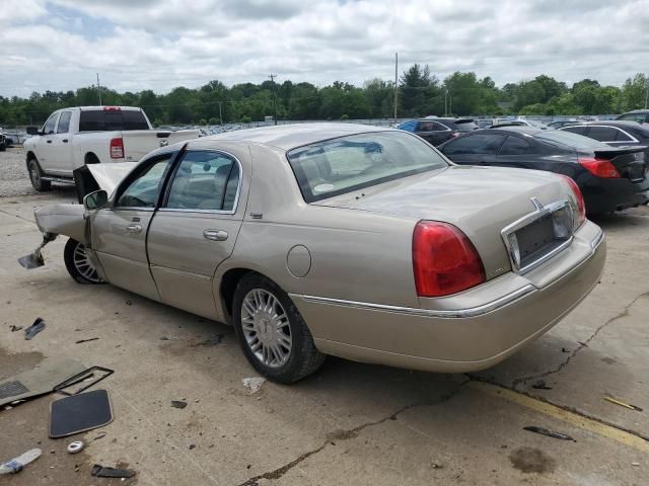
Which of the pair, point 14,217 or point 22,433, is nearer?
point 22,433

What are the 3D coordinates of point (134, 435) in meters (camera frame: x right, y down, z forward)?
(-1.06, 1.08, 3.07)

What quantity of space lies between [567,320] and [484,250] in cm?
208

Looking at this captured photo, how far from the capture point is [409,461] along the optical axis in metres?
2.74

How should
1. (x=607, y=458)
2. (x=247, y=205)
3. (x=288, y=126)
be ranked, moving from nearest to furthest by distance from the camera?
(x=607, y=458) → (x=247, y=205) → (x=288, y=126)

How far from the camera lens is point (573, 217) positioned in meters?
3.53

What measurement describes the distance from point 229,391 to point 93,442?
841 mm

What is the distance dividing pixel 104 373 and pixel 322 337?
5.68 feet

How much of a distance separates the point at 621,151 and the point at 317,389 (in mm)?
6327

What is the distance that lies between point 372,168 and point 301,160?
0.52 m

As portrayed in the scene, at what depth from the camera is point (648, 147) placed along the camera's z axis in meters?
9.25

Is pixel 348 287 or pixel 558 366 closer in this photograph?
pixel 348 287

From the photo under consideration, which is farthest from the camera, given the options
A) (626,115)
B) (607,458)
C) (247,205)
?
(626,115)

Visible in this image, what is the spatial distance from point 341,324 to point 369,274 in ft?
1.17

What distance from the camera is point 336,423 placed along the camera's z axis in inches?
122

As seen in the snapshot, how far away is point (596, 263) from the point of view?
137 inches

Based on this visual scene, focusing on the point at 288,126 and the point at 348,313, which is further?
the point at 288,126

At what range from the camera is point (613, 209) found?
7785mm

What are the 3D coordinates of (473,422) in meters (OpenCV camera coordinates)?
(0.82, 1.00, 3.05)

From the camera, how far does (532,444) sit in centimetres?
282

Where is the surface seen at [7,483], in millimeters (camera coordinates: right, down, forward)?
(-1559, 1185, 2711)

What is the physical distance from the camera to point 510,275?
2830mm

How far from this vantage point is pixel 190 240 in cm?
386
